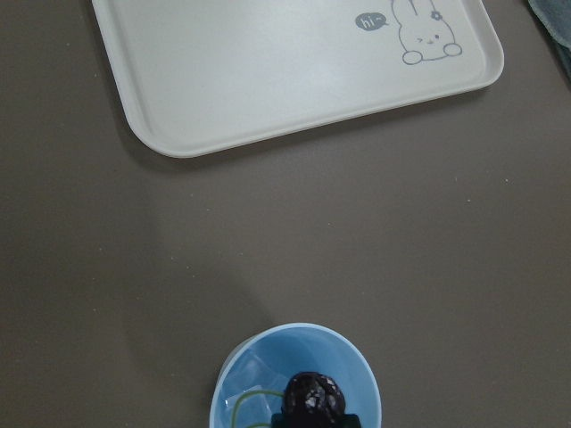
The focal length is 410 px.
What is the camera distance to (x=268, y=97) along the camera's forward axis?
0.296 m

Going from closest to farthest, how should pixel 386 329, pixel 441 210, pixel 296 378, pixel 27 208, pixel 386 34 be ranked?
pixel 296 378 < pixel 27 208 < pixel 386 329 < pixel 441 210 < pixel 386 34

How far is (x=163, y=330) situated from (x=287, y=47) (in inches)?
8.51

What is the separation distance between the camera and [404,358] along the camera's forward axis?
27.9cm

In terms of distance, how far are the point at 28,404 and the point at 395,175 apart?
0.271 metres

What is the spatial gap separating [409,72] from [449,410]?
25.1 centimetres

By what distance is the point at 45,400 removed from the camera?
0.224m

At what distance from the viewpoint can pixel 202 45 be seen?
29.2 centimetres

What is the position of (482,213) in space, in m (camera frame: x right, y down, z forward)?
(0.152, -0.002, 0.320)

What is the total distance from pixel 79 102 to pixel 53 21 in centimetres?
5.9

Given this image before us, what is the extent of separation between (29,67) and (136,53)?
66mm

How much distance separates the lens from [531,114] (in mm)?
355

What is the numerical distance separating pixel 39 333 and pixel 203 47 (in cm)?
21.0

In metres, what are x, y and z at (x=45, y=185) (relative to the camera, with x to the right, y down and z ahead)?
(-0.144, -0.019, 0.248)

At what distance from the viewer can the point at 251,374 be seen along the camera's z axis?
0.248m

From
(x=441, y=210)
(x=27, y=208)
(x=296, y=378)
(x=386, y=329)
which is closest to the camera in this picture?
(x=296, y=378)

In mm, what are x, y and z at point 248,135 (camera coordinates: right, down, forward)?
(-26, -56, 285)

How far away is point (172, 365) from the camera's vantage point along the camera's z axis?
24.4cm

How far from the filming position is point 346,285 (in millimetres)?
281

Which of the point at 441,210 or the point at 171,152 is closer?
the point at 171,152

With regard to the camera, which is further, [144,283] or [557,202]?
[557,202]

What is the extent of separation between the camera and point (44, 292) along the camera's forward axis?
9.27 inches

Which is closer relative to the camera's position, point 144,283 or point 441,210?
point 144,283
